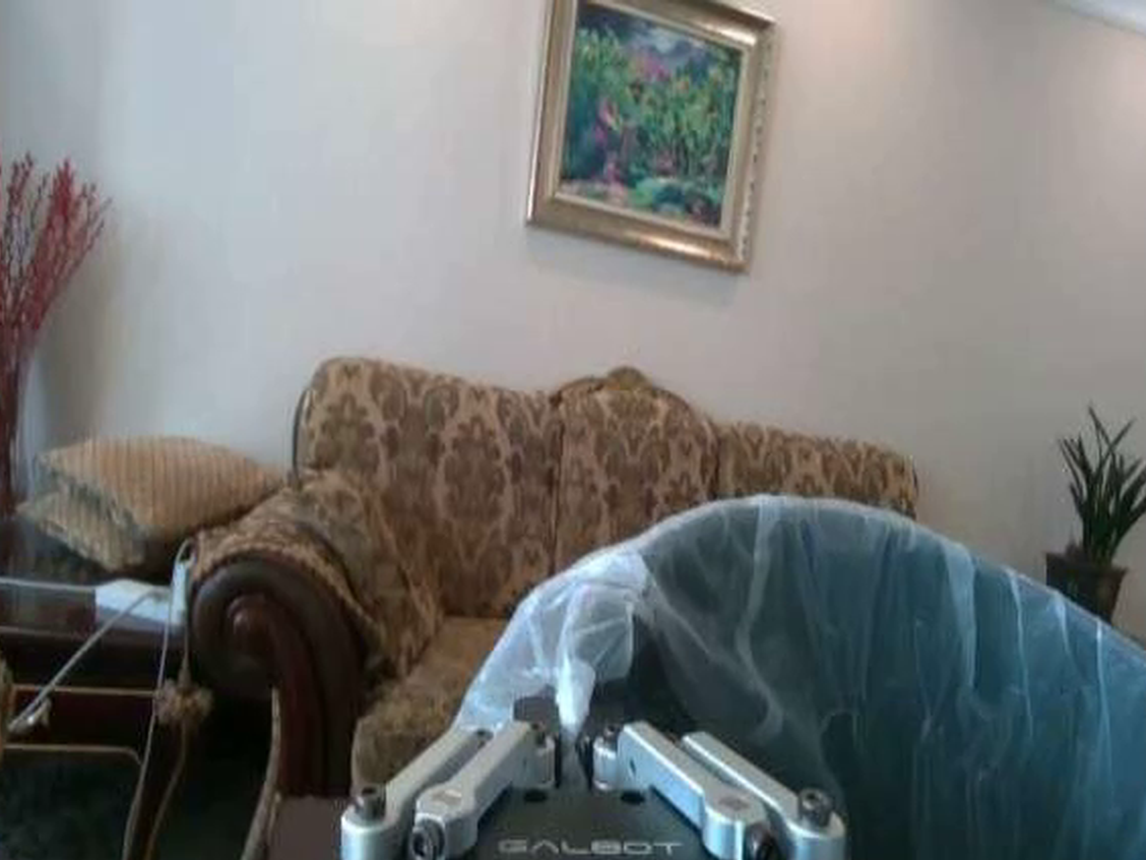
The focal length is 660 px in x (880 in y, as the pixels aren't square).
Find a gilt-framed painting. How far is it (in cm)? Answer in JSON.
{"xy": [651, 127], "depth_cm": 228.1}
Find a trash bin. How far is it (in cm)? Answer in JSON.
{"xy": [994, 680], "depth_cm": 27.7}
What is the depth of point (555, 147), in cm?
221.2
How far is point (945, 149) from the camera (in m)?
2.57
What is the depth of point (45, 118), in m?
1.90
